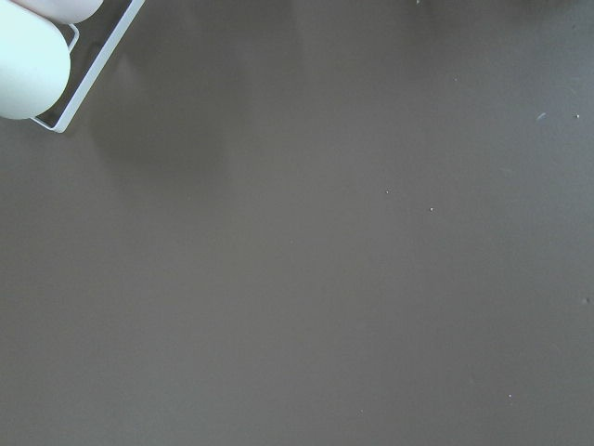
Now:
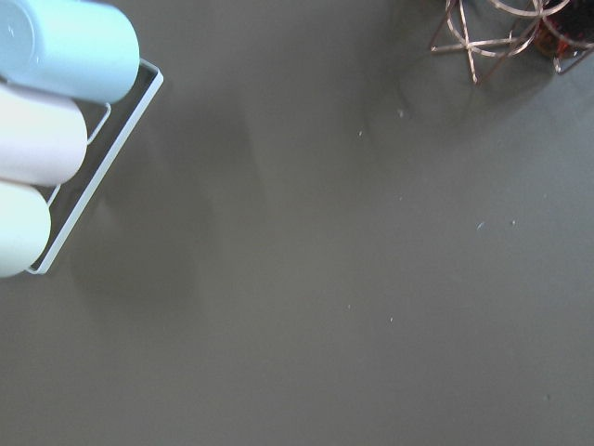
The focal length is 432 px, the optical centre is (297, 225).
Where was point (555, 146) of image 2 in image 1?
out of view
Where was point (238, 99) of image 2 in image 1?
out of view
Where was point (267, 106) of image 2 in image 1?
out of view
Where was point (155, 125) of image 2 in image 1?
out of view
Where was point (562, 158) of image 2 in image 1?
out of view
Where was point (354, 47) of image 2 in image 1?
out of view
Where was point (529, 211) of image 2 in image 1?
out of view
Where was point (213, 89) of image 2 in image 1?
out of view
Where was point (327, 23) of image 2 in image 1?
out of view
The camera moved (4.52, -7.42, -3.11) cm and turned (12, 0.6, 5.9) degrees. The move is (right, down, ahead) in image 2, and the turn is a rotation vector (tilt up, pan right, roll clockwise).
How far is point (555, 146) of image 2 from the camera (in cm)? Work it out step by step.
In image 1: out of view, so can't triangulate
Depth: about 43.9 cm
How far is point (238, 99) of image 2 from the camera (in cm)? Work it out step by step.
In image 1: out of view, so can't triangulate
Depth: about 46.7 cm
